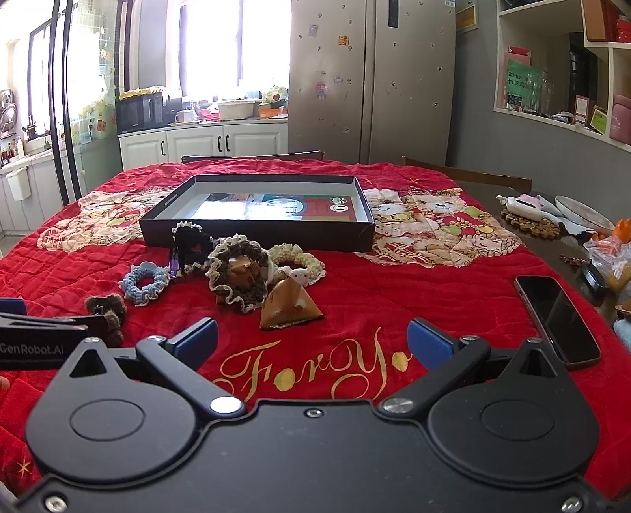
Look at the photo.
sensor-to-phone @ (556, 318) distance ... 9.4 inches.
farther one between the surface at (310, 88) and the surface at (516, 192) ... The surface at (310, 88).
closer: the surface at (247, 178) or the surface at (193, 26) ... The surface at (247, 178).
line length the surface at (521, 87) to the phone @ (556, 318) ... 47.0 inches.
